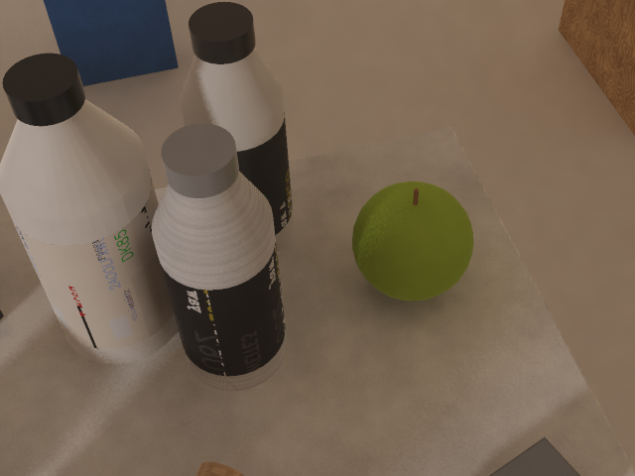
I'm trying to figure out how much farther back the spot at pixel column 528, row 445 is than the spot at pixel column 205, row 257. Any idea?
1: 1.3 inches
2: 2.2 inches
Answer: 2: 2.2 inches
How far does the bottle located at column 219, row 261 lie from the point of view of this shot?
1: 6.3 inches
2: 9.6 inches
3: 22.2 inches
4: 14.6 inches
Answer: 4: 14.6 inches
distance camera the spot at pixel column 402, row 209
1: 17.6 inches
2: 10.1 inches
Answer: 1: 17.6 inches
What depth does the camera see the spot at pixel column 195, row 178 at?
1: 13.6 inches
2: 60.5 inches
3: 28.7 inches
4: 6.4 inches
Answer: 1: 13.6 inches
